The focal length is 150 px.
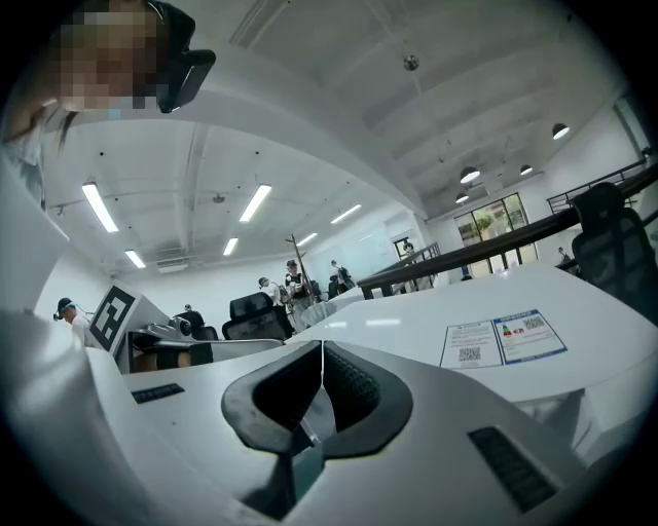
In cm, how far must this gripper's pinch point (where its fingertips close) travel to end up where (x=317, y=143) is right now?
144.8

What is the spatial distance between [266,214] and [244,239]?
5.064ft

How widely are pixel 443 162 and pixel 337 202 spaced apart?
11.434ft

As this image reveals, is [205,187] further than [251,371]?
Yes

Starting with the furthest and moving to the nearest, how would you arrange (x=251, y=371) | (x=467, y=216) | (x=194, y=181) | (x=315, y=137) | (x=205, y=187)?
(x=467, y=216) > (x=205, y=187) > (x=194, y=181) > (x=315, y=137) > (x=251, y=371)

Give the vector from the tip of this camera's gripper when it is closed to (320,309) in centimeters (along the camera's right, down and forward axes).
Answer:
(-6.3, 40.4, 140.3)

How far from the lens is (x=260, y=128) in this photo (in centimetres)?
80.0

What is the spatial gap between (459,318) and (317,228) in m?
5.821

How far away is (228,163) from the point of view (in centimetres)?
227.7

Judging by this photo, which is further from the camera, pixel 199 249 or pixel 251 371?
pixel 199 249

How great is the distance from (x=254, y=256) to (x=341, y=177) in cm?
397.2

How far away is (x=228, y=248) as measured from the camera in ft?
13.923

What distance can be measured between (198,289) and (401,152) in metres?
6.934

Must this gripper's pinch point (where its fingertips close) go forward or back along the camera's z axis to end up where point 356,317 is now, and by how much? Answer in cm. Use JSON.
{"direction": "forward", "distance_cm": 18.0}

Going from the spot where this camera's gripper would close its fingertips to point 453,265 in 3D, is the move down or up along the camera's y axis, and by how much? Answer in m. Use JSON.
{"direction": "up", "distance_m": 0.045}

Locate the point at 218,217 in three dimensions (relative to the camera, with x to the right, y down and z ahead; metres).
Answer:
(-2.862, -1.229, 3.522)

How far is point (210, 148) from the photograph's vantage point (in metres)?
1.803

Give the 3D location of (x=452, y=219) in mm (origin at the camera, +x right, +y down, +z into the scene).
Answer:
(4339, -1543, 4415)

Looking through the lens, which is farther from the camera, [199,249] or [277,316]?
[199,249]

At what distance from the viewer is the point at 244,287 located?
4948 millimetres

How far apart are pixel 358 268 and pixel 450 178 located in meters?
4.451

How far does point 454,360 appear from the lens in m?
0.085

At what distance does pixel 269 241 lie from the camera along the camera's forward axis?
5.621 metres

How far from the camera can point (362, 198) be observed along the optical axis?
193.72 inches

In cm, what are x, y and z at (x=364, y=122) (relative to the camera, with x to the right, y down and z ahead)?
(66.9, -254.6, 219.3)

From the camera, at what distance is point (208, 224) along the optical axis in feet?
11.796

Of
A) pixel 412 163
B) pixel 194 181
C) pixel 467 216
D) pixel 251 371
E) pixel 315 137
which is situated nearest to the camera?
pixel 251 371
